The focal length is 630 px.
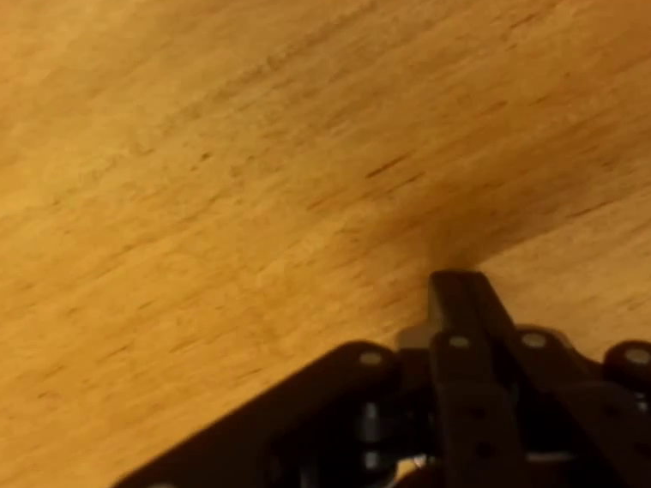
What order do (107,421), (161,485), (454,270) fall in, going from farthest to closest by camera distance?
(107,421) → (454,270) → (161,485)

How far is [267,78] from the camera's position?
159 millimetres

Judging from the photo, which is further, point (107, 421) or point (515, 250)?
point (107, 421)

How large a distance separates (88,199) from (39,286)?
3.2 cm

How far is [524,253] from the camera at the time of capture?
0.535 feet

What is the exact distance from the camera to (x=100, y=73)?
0.164m

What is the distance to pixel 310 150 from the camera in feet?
0.533

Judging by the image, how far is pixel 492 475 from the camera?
0.081 metres

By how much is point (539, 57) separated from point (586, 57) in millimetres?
11

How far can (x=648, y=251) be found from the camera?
0.159 m

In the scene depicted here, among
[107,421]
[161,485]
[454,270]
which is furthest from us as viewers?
[107,421]

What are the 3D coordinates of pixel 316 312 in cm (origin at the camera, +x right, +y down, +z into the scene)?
(-0.2, 1.9, 17.5)

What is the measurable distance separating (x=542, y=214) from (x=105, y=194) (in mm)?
116

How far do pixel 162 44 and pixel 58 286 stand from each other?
7.5 centimetres

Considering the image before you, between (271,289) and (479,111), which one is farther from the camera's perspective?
(271,289)

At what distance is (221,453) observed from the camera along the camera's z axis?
94mm

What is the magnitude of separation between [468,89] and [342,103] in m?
0.031

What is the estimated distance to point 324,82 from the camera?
0.157 meters

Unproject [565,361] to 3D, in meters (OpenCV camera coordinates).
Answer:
(0.046, 0.023, 0.119)

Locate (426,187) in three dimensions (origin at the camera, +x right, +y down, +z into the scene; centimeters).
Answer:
(2.6, -1.5, 16.1)

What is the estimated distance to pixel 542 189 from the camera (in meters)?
0.158

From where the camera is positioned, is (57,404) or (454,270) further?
(57,404)

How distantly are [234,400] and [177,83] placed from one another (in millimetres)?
91
